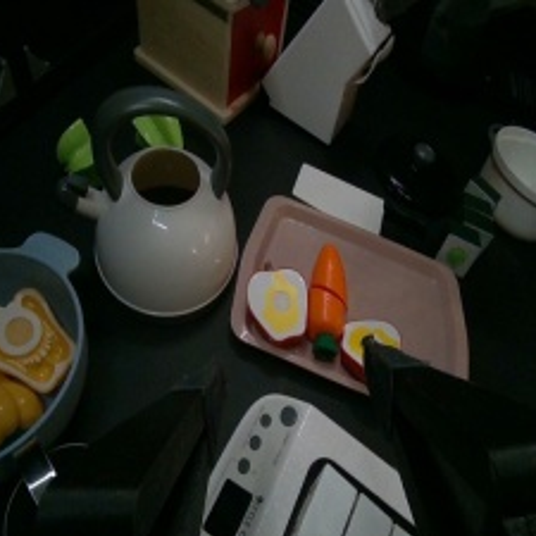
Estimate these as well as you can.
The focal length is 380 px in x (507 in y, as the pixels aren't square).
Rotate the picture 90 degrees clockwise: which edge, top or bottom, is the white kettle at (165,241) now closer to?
top

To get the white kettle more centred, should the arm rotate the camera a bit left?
yes

